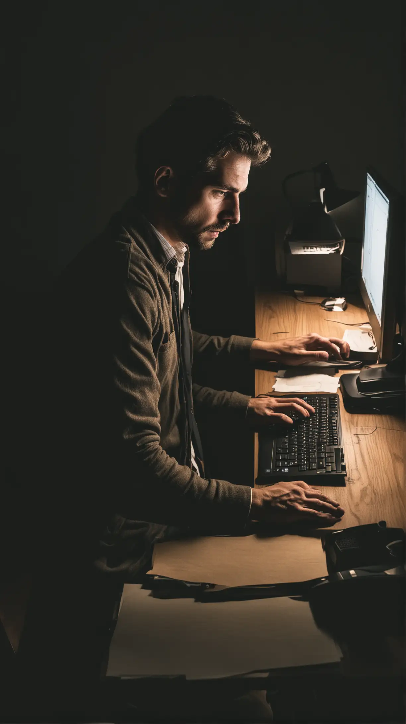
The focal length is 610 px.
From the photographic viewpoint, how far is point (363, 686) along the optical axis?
0.97 metres

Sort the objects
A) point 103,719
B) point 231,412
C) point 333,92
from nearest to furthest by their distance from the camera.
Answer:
1. point 103,719
2. point 231,412
3. point 333,92

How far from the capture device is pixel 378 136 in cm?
256

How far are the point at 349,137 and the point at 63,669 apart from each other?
2.26 meters

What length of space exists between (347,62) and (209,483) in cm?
200

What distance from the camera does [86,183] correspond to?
9.44 ft

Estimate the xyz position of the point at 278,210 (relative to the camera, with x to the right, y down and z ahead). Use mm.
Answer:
(344, -689, 2752)

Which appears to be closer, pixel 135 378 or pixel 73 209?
pixel 135 378

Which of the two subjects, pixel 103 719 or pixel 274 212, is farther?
pixel 274 212

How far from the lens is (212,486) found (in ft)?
4.03

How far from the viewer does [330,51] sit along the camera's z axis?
8.11ft

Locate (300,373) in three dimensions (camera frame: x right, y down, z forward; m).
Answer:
(0.29, 0.03, 1.79)

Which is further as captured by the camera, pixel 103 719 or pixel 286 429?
pixel 286 429

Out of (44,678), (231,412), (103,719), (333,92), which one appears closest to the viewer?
(103,719)

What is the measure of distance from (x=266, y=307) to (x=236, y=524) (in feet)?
3.85

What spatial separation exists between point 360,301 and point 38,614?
1.55 m

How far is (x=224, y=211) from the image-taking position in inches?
57.4

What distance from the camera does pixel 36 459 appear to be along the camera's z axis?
1.26m

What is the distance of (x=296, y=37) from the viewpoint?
247cm

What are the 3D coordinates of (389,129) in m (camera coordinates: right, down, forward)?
(0.78, -0.98, 2.54)

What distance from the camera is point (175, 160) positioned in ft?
4.50

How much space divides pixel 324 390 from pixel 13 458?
885 millimetres

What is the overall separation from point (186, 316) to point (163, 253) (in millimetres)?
240
